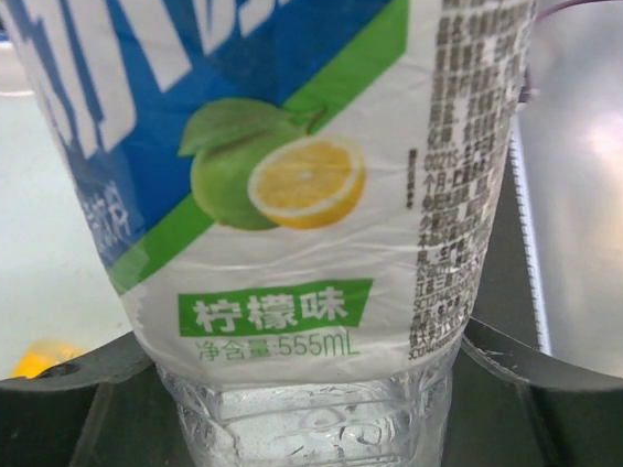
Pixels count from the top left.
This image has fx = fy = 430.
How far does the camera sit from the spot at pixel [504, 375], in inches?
2.8

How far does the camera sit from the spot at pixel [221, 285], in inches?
2.6

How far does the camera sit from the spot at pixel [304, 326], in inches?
2.7

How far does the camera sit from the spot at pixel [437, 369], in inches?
3.3

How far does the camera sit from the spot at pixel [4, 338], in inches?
16.1

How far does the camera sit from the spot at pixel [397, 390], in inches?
3.2

